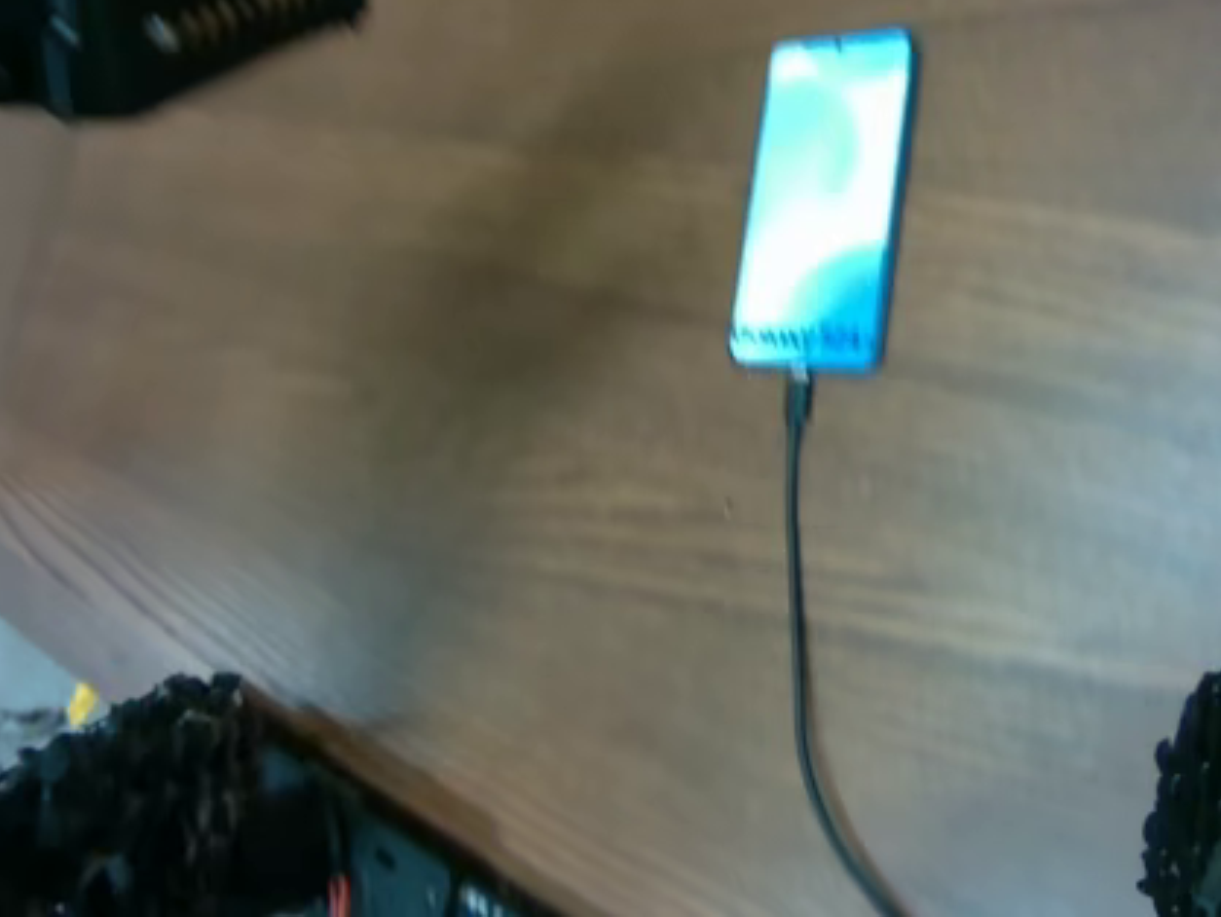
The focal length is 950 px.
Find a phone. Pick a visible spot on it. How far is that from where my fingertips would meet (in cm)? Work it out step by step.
Where the fingertips would meet: pixel (714, 735), depth ≈ 9.5 cm
Phone: pixel (836, 97), depth ≈ 44.3 cm
Forward = object depth - fingertip depth = 44.3 - 9.5 = 34.8 cm
Right of the fingertips ≈ 5.6 cm
Down from the fingertips ≈ -17.0 cm
Distance = sqrt(forward^2 + right^2 + down^2) = sqrt(34.8^2 + 5.6^2 + (-17.0)^2) = 39.1 cm
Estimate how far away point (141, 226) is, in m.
0.754
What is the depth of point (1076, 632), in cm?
35.9
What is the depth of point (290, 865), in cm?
47.5
